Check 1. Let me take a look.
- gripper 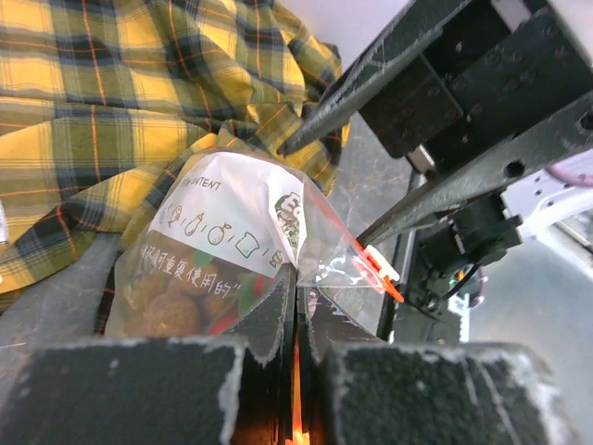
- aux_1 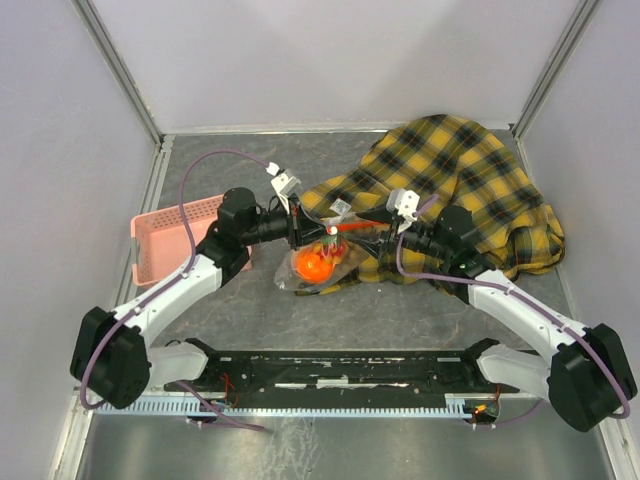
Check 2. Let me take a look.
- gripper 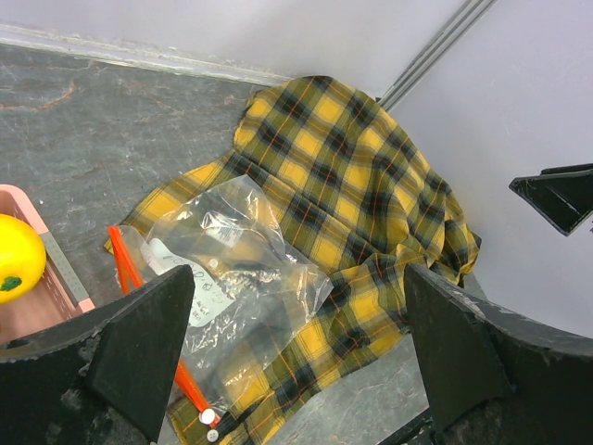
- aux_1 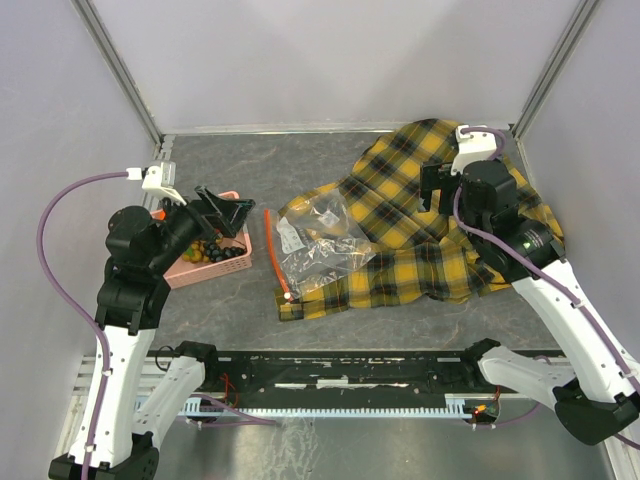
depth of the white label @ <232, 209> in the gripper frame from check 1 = 17.9 centimeters
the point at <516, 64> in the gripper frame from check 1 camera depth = 16.1 centimeters
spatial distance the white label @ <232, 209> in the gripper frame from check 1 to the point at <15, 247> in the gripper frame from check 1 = 22.5 centimeters
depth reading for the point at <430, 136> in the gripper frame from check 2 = 95.5 centimeters
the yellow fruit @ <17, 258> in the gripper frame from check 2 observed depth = 30.3 centimeters
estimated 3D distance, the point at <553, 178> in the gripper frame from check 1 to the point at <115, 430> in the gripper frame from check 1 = 50.6 centimeters
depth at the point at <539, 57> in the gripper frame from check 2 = 74.3 centimeters
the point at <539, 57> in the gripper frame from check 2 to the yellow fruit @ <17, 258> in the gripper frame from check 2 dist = 93.5 centimeters
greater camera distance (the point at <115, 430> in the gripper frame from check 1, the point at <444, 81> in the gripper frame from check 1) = the point at <444, 81> in the gripper frame from check 1
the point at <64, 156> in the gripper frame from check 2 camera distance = 48.3 centimeters
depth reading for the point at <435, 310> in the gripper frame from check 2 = 11.1 centimeters
